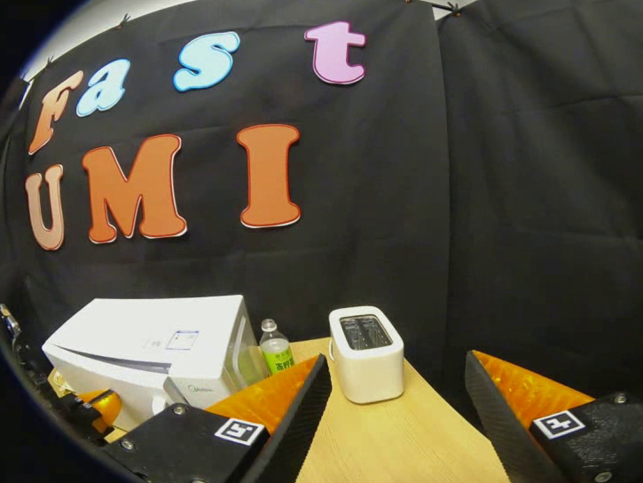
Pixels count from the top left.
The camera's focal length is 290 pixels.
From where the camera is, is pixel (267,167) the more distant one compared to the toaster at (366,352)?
Yes.
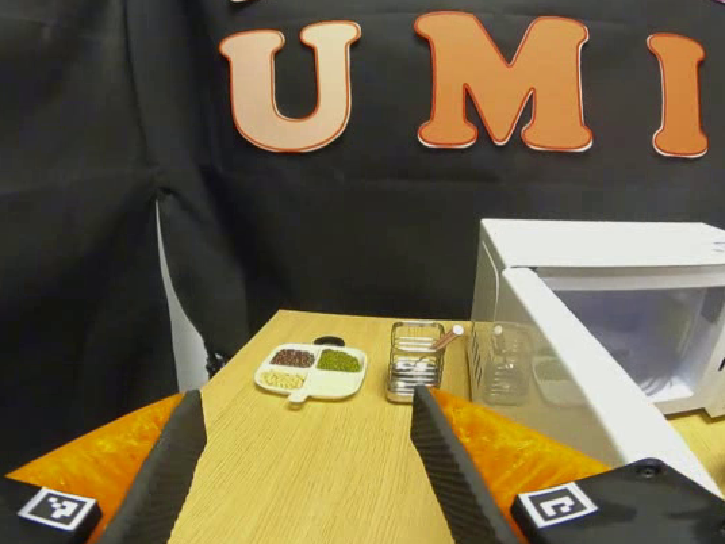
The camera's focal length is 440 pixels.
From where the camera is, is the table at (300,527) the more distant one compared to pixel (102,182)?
No.
